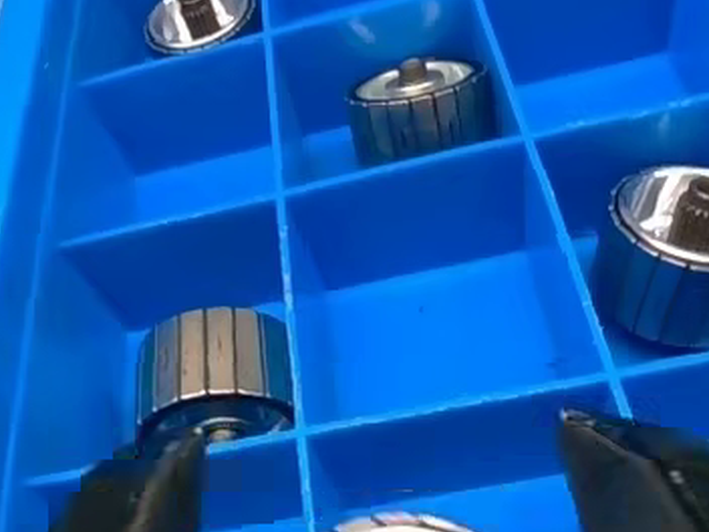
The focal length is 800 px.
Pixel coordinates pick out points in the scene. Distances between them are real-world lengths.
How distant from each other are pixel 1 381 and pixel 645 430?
103 mm

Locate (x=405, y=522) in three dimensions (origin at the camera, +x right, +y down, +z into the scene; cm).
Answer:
(0.7, 3.6, 11.0)

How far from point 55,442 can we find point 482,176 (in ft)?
0.335

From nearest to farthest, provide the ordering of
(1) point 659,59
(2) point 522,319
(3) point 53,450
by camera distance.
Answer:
(3) point 53,450 < (2) point 522,319 < (1) point 659,59

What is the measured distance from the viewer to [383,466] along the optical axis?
0.142 meters

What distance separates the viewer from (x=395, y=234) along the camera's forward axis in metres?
0.182

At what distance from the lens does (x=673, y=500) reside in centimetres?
7.5

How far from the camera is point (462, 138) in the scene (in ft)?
0.633

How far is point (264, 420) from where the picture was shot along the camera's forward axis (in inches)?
5.96

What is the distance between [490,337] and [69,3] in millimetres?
139

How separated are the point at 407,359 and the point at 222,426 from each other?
1.89 inches

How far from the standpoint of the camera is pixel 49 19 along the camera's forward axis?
19.6 centimetres

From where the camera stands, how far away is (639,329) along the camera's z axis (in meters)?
0.165

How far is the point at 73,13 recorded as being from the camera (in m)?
0.211

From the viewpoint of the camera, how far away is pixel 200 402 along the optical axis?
0.147 metres

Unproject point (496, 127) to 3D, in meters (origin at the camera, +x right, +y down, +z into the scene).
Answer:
(0.034, -0.032, 0.196)

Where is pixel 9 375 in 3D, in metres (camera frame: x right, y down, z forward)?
(-0.061, 0.020, 0.137)

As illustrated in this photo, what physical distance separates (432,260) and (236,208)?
0.049 metres

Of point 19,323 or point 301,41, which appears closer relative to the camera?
point 19,323

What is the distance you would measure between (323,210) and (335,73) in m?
0.052

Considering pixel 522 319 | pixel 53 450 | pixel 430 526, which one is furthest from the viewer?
pixel 522 319

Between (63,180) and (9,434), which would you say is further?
(63,180)

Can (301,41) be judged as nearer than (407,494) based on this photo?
No
